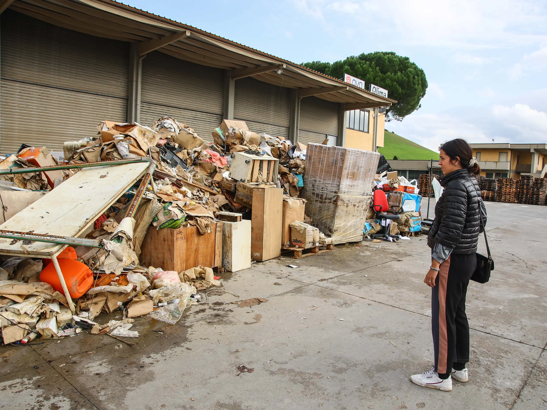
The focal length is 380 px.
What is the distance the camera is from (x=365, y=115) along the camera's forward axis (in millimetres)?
21332

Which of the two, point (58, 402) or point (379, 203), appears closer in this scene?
point (58, 402)

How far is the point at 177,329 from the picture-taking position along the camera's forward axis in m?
3.63

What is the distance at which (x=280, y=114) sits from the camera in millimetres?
14091

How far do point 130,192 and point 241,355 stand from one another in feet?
9.44

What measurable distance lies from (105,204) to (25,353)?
1.55 metres

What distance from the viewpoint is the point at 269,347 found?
3332mm

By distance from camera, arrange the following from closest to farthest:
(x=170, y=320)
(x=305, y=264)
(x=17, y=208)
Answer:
1. (x=170, y=320)
2. (x=17, y=208)
3. (x=305, y=264)

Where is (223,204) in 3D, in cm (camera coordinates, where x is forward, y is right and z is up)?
(688, -90, 0)

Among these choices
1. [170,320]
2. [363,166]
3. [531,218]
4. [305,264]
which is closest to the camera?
[170,320]

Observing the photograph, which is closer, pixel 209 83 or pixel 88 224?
pixel 88 224

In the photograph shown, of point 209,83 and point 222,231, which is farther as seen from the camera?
point 209,83

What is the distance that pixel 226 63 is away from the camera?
11141 millimetres

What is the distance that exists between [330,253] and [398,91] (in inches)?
1480

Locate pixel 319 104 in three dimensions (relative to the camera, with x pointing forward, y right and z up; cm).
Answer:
(1577, 194, 417)

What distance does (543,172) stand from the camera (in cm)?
4452

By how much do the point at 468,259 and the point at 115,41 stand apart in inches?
378

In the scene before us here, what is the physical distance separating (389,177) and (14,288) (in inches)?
374

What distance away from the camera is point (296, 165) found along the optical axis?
892 centimetres

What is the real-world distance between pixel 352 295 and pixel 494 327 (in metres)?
1.57

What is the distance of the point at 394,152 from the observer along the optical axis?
6066 centimetres

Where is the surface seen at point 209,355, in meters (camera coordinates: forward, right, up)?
(3.14, -0.52, -1.24)

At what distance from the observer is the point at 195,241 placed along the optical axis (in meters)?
5.07
